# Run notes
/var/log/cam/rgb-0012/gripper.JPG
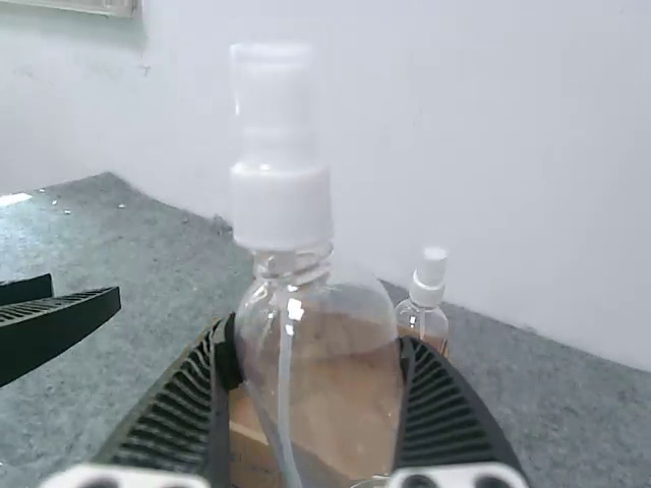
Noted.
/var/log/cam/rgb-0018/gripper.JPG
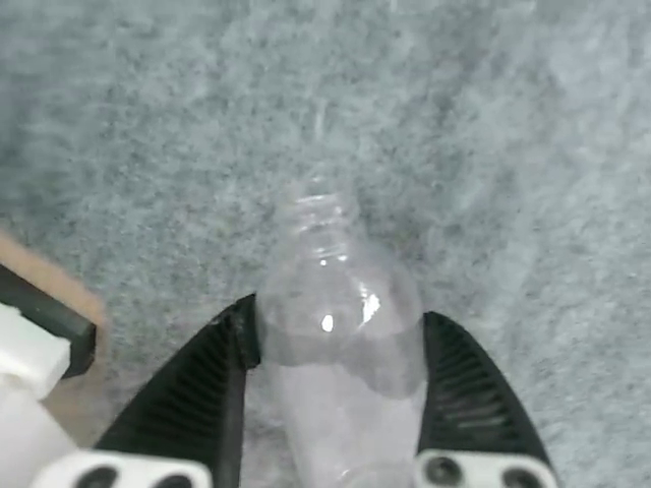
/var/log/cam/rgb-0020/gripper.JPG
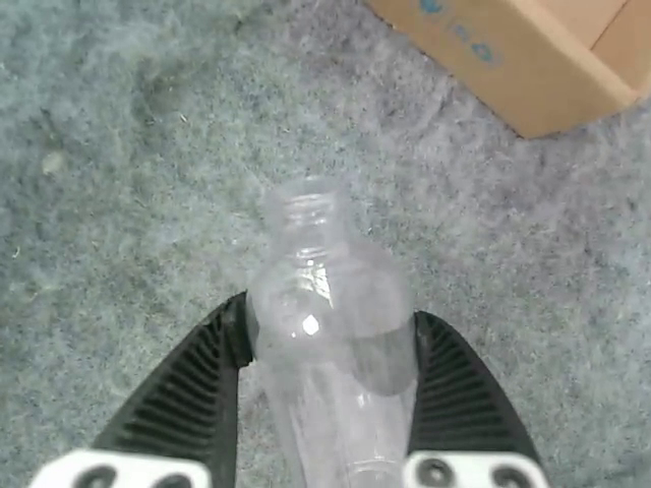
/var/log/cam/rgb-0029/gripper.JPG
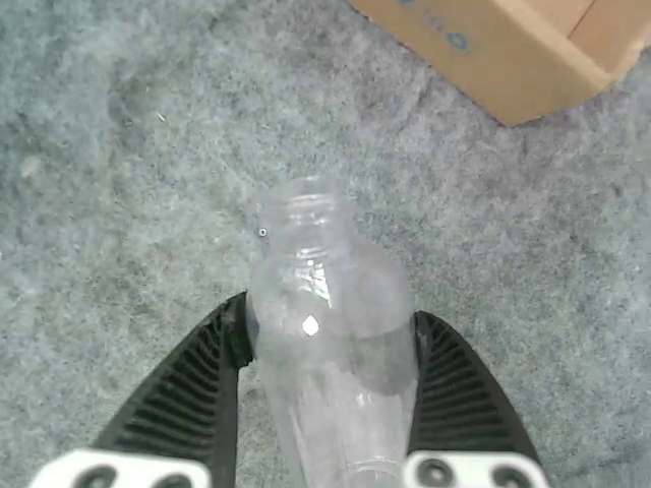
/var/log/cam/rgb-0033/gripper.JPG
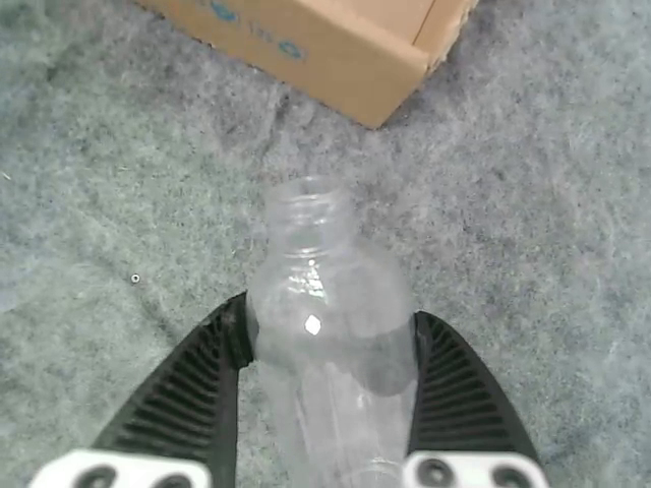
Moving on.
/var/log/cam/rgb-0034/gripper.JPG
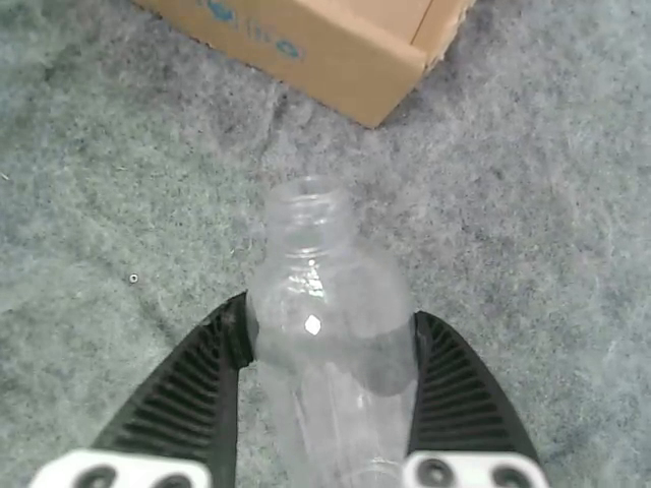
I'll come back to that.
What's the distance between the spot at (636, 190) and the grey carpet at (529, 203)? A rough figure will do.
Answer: 0.05m
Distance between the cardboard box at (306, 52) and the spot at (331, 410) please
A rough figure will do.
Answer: 0.11m
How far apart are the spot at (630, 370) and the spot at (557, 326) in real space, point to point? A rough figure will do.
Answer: 0.04m
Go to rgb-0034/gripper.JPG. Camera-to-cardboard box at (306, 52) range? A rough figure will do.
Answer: 0.14m
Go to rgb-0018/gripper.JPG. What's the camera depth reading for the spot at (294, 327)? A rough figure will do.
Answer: 0.13m
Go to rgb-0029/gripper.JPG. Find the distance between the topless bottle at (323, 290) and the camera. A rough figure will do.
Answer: 0.13m
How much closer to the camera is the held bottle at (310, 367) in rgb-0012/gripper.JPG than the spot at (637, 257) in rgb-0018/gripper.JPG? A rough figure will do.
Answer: 0.03m
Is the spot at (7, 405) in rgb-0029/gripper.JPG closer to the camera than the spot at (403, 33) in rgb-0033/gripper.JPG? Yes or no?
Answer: Yes
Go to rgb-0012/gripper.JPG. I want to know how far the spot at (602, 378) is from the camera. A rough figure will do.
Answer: 0.43m
